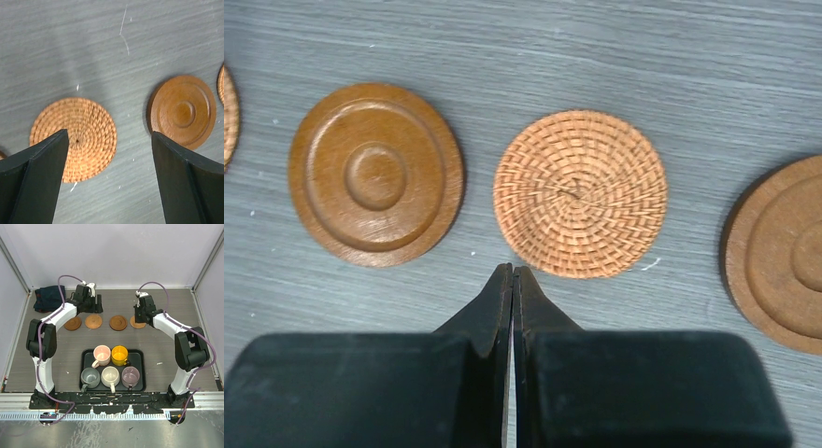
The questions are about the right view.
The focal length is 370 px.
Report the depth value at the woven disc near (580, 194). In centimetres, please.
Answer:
Seen from the camera, the woven disc near (580, 194) lies at a depth of 21.0cm.
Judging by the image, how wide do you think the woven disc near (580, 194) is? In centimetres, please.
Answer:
A grasp on the woven disc near (580, 194) requires a jaw opening of about 9.9cm.
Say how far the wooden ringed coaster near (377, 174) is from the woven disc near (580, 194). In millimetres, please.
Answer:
Going straight from the wooden ringed coaster near (377, 174) to the woven disc near (580, 194) covers 123mm.
